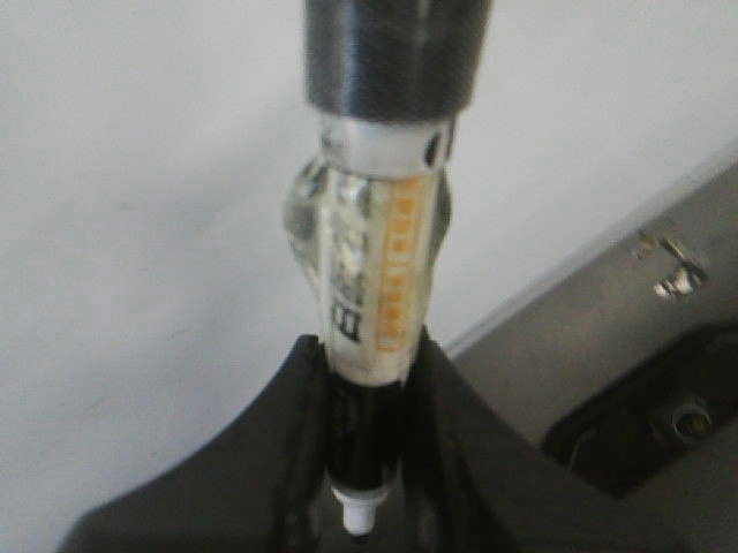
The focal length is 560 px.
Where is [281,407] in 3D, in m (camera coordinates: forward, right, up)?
(0.087, -0.013, -0.024)

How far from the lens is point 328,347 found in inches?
3.86

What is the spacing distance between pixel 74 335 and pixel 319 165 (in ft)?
0.582

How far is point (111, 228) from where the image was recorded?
0.195 m

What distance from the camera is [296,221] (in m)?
0.092

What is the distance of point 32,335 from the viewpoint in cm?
20.8

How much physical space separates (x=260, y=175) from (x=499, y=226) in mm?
145

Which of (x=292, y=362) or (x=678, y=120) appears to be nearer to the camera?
(x=292, y=362)

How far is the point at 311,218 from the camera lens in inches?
3.42

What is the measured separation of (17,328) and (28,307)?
0.42 inches

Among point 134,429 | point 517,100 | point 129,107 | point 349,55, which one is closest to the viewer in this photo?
point 349,55

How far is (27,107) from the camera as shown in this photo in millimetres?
159

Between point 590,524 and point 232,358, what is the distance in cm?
22.6

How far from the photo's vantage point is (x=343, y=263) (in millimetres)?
82

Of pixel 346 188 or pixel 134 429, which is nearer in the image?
pixel 346 188

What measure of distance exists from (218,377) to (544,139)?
194 mm

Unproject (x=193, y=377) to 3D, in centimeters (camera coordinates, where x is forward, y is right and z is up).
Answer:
(26.3, -8.2, -5.9)

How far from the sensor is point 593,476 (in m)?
0.845

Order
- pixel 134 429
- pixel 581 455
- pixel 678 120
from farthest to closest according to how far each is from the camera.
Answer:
pixel 581 455 → pixel 678 120 → pixel 134 429

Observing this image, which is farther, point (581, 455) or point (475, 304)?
point (581, 455)

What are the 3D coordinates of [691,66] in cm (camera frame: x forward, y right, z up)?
(28.1, 15.9, 9.1)

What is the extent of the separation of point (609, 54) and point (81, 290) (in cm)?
23.8

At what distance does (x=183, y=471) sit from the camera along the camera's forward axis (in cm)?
6.9
